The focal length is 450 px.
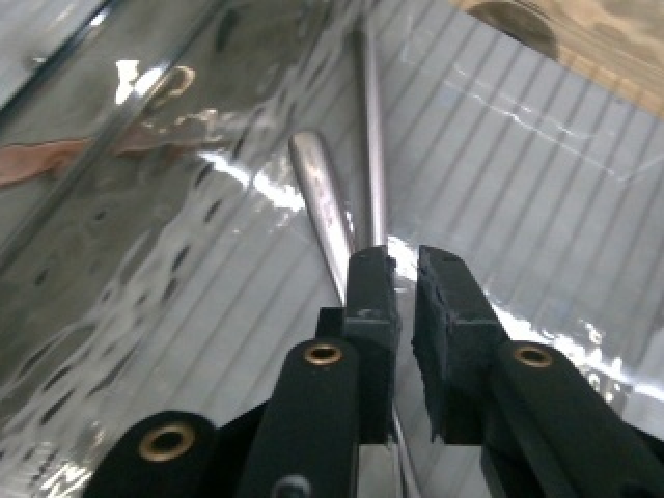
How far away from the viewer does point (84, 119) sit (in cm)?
9.0

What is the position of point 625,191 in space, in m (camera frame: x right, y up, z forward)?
(0.110, 0.021, 0.162)

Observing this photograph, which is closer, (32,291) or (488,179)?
(32,291)

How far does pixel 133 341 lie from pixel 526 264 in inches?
5.24

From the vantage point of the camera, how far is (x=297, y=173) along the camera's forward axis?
0.160m

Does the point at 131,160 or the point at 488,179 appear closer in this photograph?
the point at 131,160

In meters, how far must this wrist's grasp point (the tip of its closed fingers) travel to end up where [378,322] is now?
0.038

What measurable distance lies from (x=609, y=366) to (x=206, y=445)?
142 mm

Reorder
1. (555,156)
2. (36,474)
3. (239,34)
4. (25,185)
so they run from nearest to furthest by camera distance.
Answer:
1. (25,185)
2. (239,34)
3. (36,474)
4. (555,156)

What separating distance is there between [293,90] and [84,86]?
0.266 ft

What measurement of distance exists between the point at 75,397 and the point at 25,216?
0.069 metres

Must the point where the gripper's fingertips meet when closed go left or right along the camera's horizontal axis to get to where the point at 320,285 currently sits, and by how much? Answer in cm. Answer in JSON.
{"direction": "left", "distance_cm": 1.9}

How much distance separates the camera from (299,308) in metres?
0.150

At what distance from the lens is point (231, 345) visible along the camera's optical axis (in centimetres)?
14.7

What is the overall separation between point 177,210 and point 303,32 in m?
0.071

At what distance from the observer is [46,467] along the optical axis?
13.9 centimetres

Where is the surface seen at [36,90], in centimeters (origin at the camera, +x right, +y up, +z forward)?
(-5.4, 2.9, 8.6)

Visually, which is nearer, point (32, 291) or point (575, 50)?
point (32, 291)

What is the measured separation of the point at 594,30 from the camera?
0.170 m

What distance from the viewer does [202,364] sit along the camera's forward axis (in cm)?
14.6

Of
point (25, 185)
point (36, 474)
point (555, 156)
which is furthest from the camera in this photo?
point (555, 156)

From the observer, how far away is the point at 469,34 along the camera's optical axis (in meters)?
0.178

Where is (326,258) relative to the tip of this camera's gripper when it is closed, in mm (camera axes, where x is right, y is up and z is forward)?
(-17, 6, 41)

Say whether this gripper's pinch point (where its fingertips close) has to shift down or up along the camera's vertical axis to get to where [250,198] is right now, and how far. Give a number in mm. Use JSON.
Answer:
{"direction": "up", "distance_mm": 26}

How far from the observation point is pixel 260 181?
6.30 inches

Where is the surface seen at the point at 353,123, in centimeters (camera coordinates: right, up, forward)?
(0.8, 4.7, 16.7)

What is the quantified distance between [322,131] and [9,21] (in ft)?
0.413
